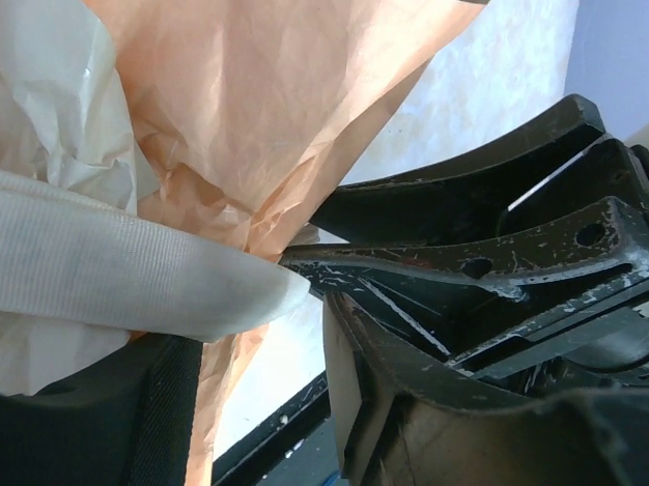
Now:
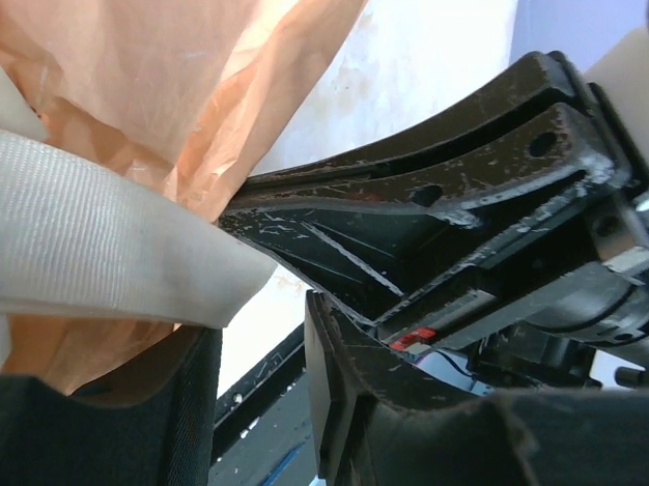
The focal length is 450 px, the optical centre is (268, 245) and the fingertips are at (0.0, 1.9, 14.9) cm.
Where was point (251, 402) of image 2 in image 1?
[296, 424]
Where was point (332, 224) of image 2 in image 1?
[386, 282]
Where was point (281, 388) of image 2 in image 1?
[325, 412]
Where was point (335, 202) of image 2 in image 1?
[390, 264]
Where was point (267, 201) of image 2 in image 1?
[329, 256]
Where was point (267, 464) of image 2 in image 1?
out of view
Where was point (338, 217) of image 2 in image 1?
[392, 277]
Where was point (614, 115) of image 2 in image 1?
out of view
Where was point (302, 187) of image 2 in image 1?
[361, 246]
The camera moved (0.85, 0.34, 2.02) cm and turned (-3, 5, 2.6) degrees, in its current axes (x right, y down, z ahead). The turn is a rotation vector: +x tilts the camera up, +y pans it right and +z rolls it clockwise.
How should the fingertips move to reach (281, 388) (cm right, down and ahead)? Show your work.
In image 1: (325, 412)
Lens distortion: small
Corrected for the turn = (325, 412) rotated by (3, -5, -2.6) degrees = (292, 383)
Parallax in x = 292 - 281 = 11 px
Pixels from centre = 292 - 268 = 24 px
Depth = (focal length × move right - pixels from centre × move ahead) / parallax = (450 × 0.85 - 24 × 2.02) / 11 = (382.5 - 48.48) / 11 = 334.02 / 11 = 30.4 cm
Right of the camera = (x - centre x) × depth / focal length = (281 - 268) × 30.4 / 450 = 0.9 cm
Down from the camera = (y - centre y) × depth / focal length = (388 - 245) × 30.4 / 450 = 9.7 cm
From the fingertips = (right, down, depth) - fingertips = (0.9, 9.7, 30.4) - (0.0, 1.9, 14.9) = (0.9, 7.8, 15.5) cm
Would closing now pinch that exact spot? no
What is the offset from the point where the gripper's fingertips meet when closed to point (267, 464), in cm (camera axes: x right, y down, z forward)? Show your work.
In image 1: out of view, so can't triangulate
Depth ≈ 31.4 cm
Right of the camera = (x - centre x) × depth / focal length = (267 - 268) × 31.4 / 450 = -0.1 cm
Down from the camera = (y - centre y) × depth / focal length = (464 - 245) × 31.4 / 450 = 15.3 cm
From the fingertips = (right, down, depth) - fingertips = (-0.1, 15.3, 31.4) - (0.0, 1.9, 14.9) = (-0.1, 13.4, 16.5) cm
Would closing now pinch that exact spot? no
